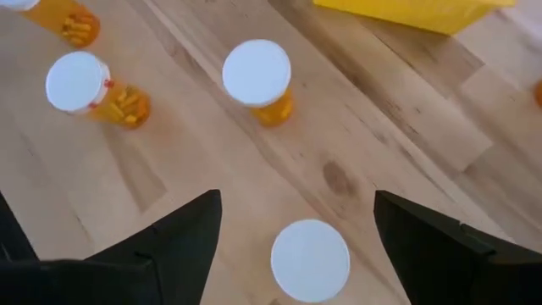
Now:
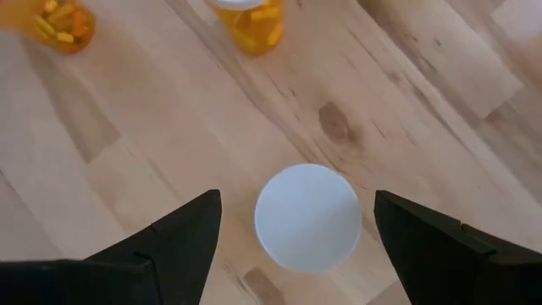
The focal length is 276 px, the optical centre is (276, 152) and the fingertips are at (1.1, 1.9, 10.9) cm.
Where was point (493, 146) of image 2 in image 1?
[471, 193]
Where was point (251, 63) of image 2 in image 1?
[268, 132]
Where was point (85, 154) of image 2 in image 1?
[140, 206]
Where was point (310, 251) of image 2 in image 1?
[311, 285]
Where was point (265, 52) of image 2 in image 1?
[279, 123]
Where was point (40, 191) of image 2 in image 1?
[106, 235]
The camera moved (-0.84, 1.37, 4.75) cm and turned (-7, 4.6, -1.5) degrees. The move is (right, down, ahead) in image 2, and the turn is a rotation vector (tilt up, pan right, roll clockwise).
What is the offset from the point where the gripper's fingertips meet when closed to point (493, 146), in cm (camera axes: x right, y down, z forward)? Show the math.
In image 1: (471, 193)
Lens distortion: small
With the camera's turn undone = (471, 193) rotated by (7, -4.6, 1.5) degrees = (437, 162)
Shift in x = 437 − 493 = -56 px
Pixels from centre = 437 − 276 = 161 px
Depth = (focal length × move right − pixels from centre × move ahead) ÷ shift = (276 × (-0.84) − 161 × 4.75) ÷ (-56) = (-231.84 − 764.75) ÷ (-56) = -996.59 ÷ (-56) = 17.8 cm
Right of the camera ≈ 14.2 cm
Down from the camera ≈ -0.4 cm
From the fingertips = (right, down, depth) − fingertips = (14.2, -0.4, 17.8) − (1.1, 1.9, 10.9) = (13.1, -2.3, 6.9) cm
Between the fingers? no
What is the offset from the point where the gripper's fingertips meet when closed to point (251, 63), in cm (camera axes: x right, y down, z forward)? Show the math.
In image 1: (268, 132)
Lens distortion: small
With the camera's turn undone = (268, 132) rotated by (7, -4.6, 1.5) degrees = (246, 97)
Shift in y = 97 − 63 = 34 px
Pixels from centre = 97 − 152 = -55 px
Depth = (focal length × move down − pixels from centre × move ahead) ÷ shift = (276 × 1.37 − (-55) × 4.75) ÷ 34 = (378.12 − (-261.25)) ÷ 34 = 639.37 ÷ 34 = 18.8 cm
Right of the camera = (x − centre x) × depth ÷ focal length = (251 − 276) × 18.8 ÷ 276 = -1.7 cm
Down from the camera = (y − centre y) × depth ÷ focal length = (63 − 152) × 18.8 ÷ 276 = -6.1 cm
From the fingertips = (right, down, depth) − fingertips = (-1.7, -6.1, 18.8) − (1.1, 1.9, 10.9) = (-2.8, -8.0, 7.9) cm
Between the fingers? no
